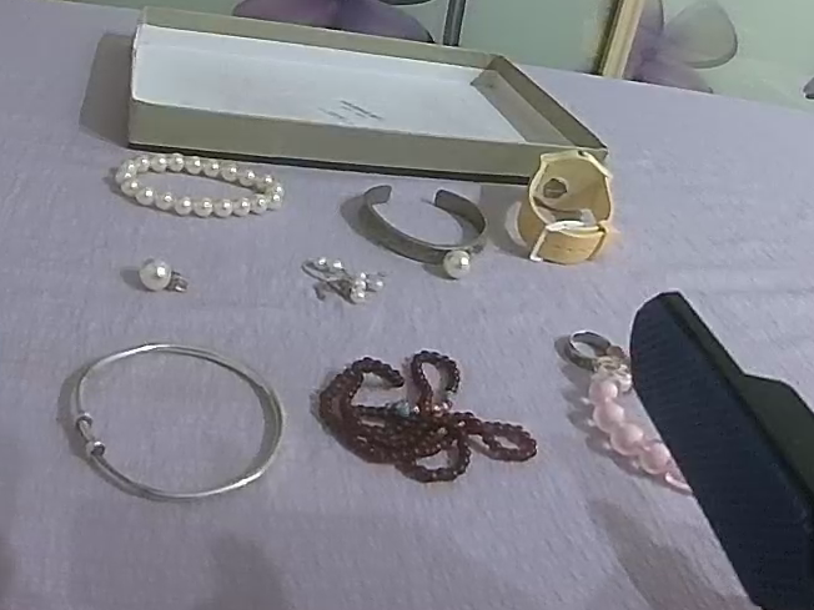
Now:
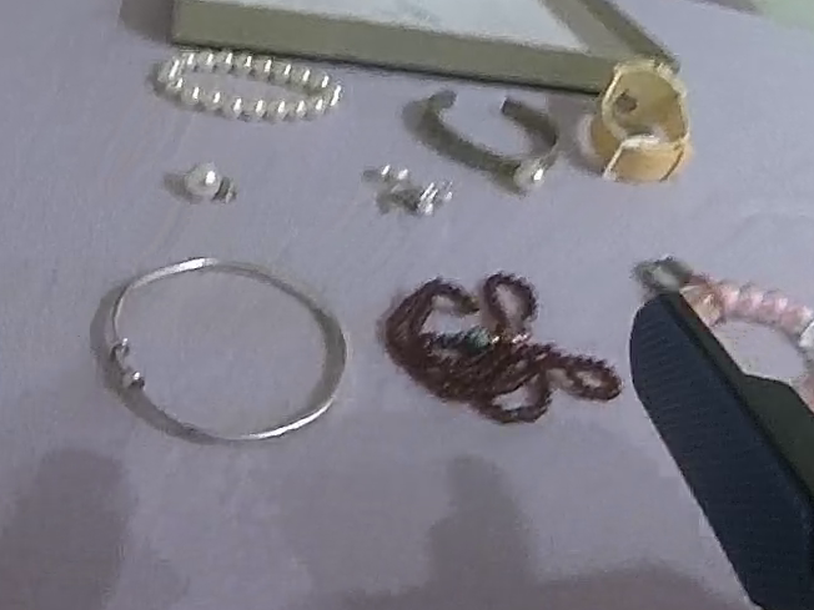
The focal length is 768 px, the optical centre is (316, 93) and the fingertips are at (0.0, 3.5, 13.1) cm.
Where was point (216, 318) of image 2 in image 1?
[168, 395]
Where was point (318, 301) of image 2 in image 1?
[260, 379]
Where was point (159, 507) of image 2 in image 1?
[121, 556]
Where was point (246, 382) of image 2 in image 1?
[195, 449]
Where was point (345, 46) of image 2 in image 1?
[289, 146]
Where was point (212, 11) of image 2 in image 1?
[165, 116]
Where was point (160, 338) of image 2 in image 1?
[119, 412]
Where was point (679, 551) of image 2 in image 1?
[597, 594]
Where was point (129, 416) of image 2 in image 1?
[93, 478]
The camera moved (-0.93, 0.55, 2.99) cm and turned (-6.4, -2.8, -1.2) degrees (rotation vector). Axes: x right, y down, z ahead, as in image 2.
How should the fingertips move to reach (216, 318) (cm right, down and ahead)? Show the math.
In image 1: (168, 395)
Lens distortion: too large to triangulate
Estimated depth ≈ 22.2 cm
Right of the camera ≈ -3.0 cm
Down from the camera ≈ 6.7 cm
Offset = (right, down, depth) - fingertips = (-3.0, 6.7, 22.2) - (0.0, 3.5, 13.1) = (-3.0, 3.2, 9.1) cm
Between the fingers? no
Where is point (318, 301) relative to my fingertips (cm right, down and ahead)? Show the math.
In image 1: (260, 379)
Lens distortion: too large to triangulate
Estimated depth ≈ 23.6 cm
Right of the camera = (x - centre x) · depth / focal length = (318 - 316) · 23.6 / 768 = 0.1 cm
Down from the camera = (y - centre y) · depth / focal length = (301 - 93) · 23.6 / 768 = 6.4 cm
Offset = (right, down, depth) - fingertips = (0.1, 6.4, 23.6) - (0.0, 3.5, 13.1) = (0.1, 2.9, 10.5) cm
Between the fingers? no
